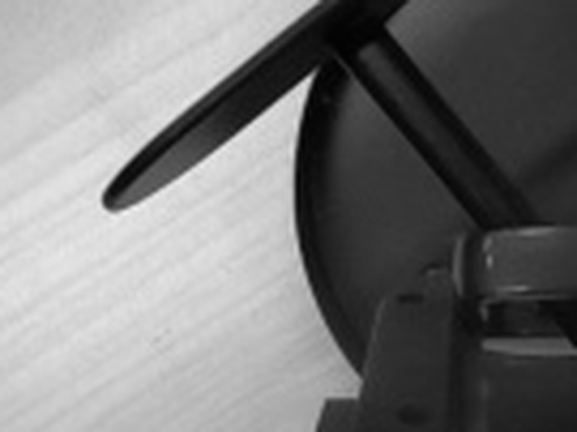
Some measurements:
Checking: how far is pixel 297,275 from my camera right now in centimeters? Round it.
27 cm or so.

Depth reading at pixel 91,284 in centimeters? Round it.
About 28 cm.

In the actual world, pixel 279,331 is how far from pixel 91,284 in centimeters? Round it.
Approximately 5 cm.

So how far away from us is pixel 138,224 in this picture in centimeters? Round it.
Somewhere near 27 cm.

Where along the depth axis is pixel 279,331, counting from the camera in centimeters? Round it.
I'd say 27 cm.

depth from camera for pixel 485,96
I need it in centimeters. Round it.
That's 25 cm.

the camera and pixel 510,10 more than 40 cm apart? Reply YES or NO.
NO

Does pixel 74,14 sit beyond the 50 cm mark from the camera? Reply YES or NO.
NO

